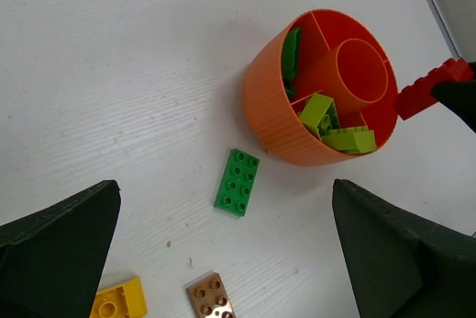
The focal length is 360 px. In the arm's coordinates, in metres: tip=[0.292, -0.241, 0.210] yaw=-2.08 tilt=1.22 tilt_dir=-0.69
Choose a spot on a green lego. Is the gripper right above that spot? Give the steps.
Green lego: pixel (239, 173)
Spot straight below the gripper: (135, 223)
Offset right in the picture ≈ 0.098 m
Offset up in the picture ≈ 0.052 m
Picture right, in the arm's axes = (cos(yaw), sin(yaw)) = (cos(-2.08), sin(-2.08)) = (-0.487, -0.873)
Picture up, in the arm's axes = (-sin(yaw), cos(yaw)) = (0.873, -0.487)
Move = offset right × picture right + offset up × picture up = 0.098 × (-0.487, -0.873) + 0.052 × (0.873, -0.487) = (-0.002, -0.111) m
Target = tip + move = (0.292, -0.241) + (-0.002, -0.111) = (0.290, -0.352) m
Distance to move = √((-0.002)² + (-0.111)²) = 0.111 m
Lined up (within 0.02 m)? 0.111 ≥ 0.02, so no
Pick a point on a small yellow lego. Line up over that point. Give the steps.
Small yellow lego: pixel (119, 304)
Spot straight below the gripper: (135, 223)
Offset right in the picture ≈ -0.011 m
Offset up in the picture ≈ -0.066 m
Picture right, in the arm's axes = (cos(yaw), sin(yaw)) = (cos(-2.08), sin(-2.08)) = (-0.487, -0.873)
Picture up, in the arm's axes = (-sin(yaw), cos(yaw)) = (0.873, -0.487)
Move = offset right × picture right + offset up × picture up = -0.011 × (-0.487, -0.873) + (-0.066) × (0.873, -0.487) = (-0.052, 0.042) m
Target = tip + move = (0.292, -0.241) + (-0.052, 0.042) = (0.240, -0.199) m
Distance to move = √((-0.052)² + 0.042²) = 0.067 m
Lined up to begin with (within 0.02 m)? 0.067 ≥ 0.02, so no
